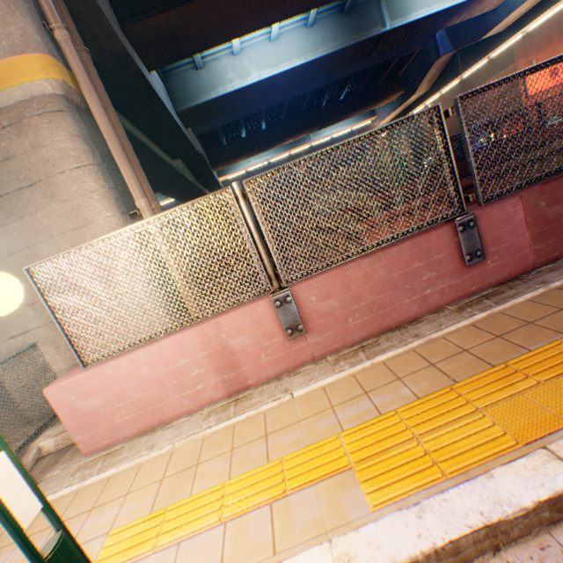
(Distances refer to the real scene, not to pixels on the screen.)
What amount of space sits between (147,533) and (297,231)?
41.5 ft

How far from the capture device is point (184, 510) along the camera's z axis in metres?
2.18

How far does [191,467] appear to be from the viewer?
2.61m

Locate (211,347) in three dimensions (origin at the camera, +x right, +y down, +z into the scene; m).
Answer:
(-0.82, 0.77, 3.31)

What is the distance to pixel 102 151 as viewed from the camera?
4711 millimetres

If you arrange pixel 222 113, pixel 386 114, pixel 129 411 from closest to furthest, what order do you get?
pixel 129 411, pixel 222 113, pixel 386 114

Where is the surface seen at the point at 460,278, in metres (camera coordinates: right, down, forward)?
(2.21, -0.04, 3.48)

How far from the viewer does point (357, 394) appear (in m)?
2.69

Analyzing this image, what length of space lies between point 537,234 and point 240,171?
29.4m

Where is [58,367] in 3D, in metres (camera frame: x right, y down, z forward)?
(-3.69, 1.42, 4.66)

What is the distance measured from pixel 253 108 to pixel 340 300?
2100 cm

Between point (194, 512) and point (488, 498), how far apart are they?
1971mm

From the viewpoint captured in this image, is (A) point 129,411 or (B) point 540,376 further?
(A) point 129,411

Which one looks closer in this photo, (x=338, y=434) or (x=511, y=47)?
(x=338, y=434)

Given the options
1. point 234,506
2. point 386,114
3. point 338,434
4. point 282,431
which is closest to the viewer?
point 234,506

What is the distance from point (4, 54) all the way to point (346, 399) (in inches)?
241

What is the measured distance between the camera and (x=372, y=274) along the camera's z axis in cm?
335

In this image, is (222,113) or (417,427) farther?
(222,113)

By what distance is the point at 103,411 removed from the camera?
3.31 m

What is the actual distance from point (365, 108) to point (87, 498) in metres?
29.4

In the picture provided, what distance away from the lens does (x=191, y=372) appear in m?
3.34

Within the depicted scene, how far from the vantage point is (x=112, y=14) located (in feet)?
22.7

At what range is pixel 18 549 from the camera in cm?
246
